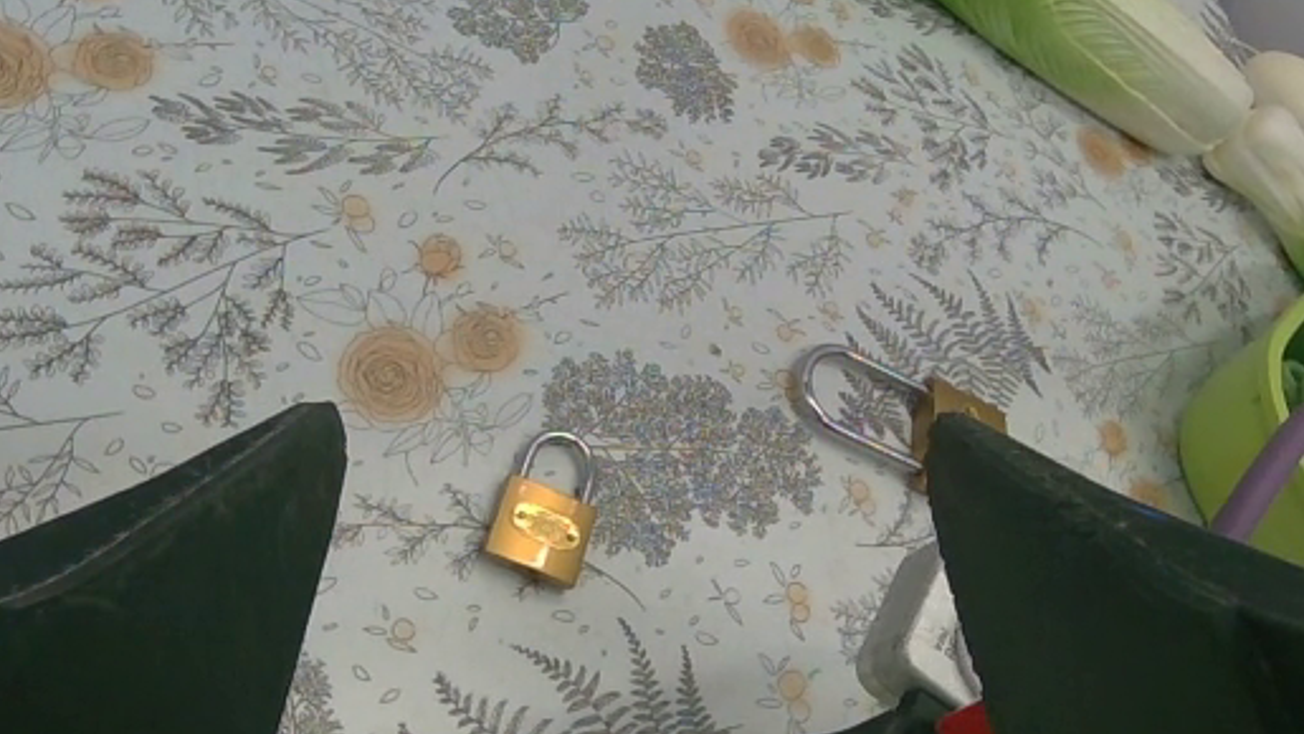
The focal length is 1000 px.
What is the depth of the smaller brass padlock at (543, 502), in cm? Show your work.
Physical size ≈ 3.6 cm
Opposite edges: (505, 490), (594, 520)
Size in the image = sqrt((594 - 505)^2 + (520 - 490)^2) = 94 px
Depth = focal length * physical size / size in the image = 1000 * 3.6 / 94 = 38.3 cm
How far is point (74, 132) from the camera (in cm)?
35.8
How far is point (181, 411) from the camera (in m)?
0.335
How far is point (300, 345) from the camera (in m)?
0.362
